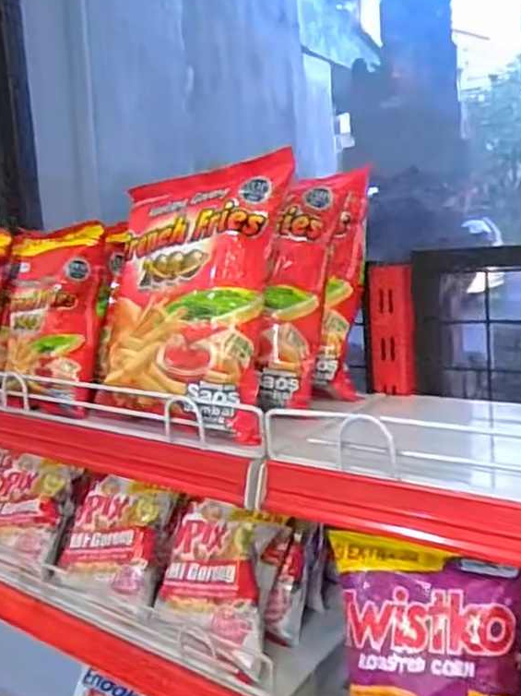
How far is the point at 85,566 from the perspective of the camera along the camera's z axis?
707mm

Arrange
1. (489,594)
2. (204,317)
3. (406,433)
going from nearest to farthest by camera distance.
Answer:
(489,594) → (204,317) → (406,433)

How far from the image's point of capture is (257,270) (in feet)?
1.90

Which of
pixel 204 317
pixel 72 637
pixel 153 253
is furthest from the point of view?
pixel 72 637

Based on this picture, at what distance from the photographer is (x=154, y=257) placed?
613 millimetres

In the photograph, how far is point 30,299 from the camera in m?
0.67

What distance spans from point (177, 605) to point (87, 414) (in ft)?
0.64

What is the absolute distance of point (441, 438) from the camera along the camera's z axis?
0.70 m

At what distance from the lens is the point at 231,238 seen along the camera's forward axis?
56.9 cm

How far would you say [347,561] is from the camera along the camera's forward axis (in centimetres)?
53.9

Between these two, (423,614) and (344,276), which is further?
(344,276)

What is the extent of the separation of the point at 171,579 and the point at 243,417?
197 mm

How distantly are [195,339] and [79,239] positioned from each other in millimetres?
209

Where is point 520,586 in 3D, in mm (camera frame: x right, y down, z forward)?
(174, 159, 483)

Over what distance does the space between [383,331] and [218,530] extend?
0.843 feet

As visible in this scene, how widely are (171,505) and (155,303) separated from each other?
0.731ft

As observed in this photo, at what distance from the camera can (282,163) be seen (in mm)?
571

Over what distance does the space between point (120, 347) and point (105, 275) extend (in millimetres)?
99

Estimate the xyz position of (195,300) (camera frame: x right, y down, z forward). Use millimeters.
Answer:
(-56, -41, 566)

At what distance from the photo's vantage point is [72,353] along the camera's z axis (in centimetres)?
65.4

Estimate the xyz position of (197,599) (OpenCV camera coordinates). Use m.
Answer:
(-0.058, 0.225, 0.619)

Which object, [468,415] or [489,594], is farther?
[468,415]
